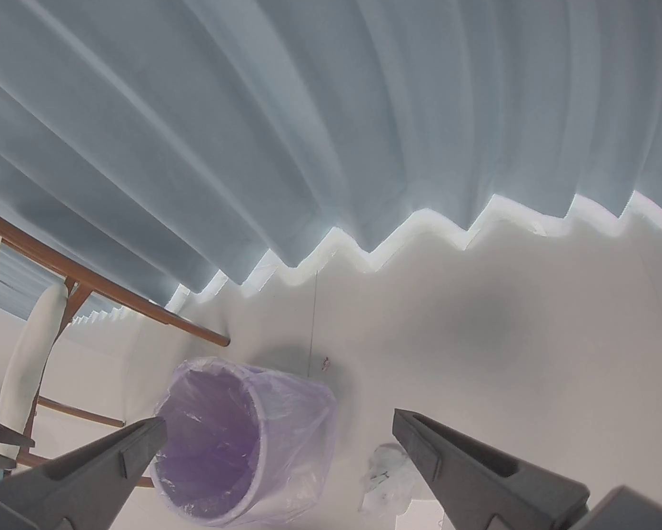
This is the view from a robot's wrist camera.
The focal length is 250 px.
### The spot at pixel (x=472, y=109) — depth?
31.8 cm

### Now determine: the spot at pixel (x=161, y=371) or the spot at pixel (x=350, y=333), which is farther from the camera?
the spot at pixel (x=161, y=371)

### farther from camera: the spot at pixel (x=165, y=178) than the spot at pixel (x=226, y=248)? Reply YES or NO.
NO

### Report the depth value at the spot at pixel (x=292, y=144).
44.9 cm

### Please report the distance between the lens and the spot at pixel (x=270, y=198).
49.5 cm

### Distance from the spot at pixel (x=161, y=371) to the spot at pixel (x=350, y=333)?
63.3 cm

